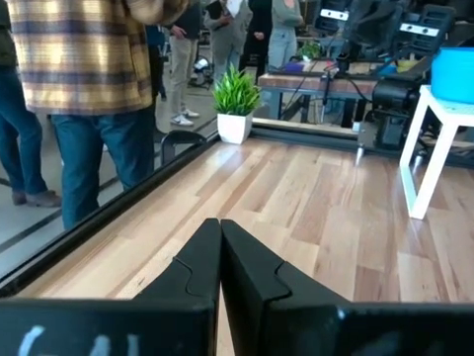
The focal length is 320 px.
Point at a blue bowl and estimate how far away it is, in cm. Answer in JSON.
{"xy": [470, 74], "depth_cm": 42.2}
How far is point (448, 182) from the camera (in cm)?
57.4
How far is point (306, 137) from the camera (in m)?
0.756
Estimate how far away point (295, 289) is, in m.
0.061
